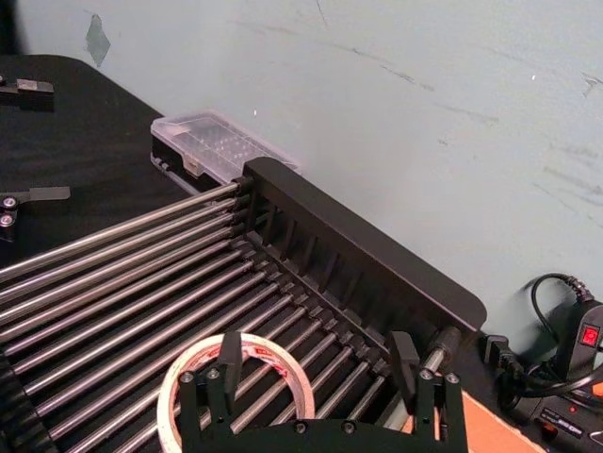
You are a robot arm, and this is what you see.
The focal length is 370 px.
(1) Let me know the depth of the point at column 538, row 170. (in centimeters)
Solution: 27.2cm.
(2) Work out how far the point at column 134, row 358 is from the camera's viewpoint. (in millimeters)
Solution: 243mm.
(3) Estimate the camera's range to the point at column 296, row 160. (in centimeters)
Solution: 42.1cm.
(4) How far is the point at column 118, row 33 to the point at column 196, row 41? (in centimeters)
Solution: 18.8cm.
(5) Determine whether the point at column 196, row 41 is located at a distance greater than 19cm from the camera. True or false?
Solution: True.
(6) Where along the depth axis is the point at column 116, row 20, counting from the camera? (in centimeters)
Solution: 54.4cm.
